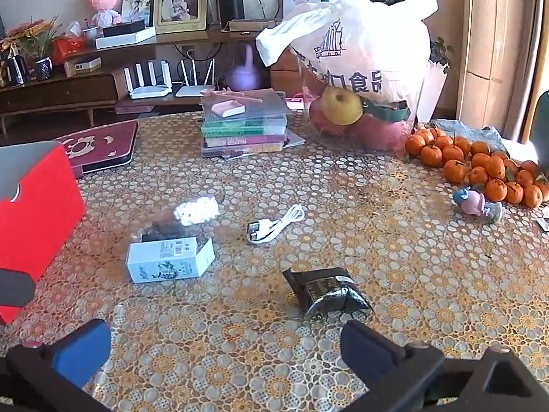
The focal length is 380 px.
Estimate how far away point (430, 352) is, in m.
0.08
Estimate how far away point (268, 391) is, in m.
0.27
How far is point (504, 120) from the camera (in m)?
1.26
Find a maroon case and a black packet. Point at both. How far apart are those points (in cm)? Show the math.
Maroon case: pixel (97, 148), depth ≈ 61.6 cm
Black packet: pixel (323, 291), depth ≈ 30.5 cm
Difference across the image ≈ 36.7 cm
Depth difference = 61.6 − 30.5 = 31.1 cm
Total distance = √(difference across the image² + depth difference²) = √(36.7² + 31.1²) = 48.1 cm
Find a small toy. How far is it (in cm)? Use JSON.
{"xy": [470, 200], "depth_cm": 39.5}
